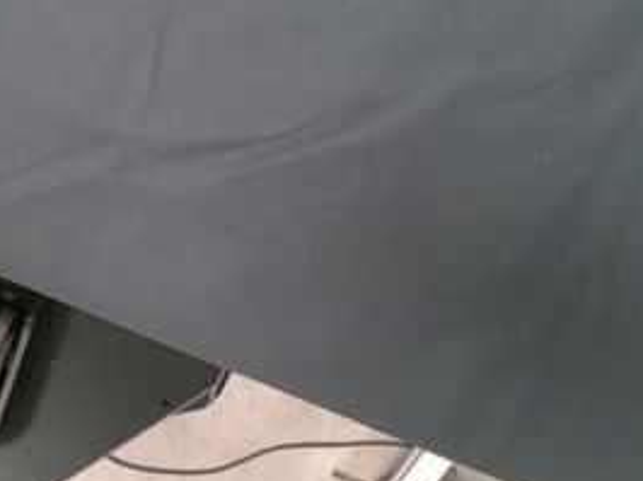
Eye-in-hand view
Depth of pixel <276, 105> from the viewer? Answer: about 27.8 centimetres
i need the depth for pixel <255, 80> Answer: about 27.5 centimetres
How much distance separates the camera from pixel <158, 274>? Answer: about 29.5 centimetres
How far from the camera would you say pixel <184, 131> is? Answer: about 27.9 centimetres
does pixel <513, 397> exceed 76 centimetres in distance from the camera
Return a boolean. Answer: false
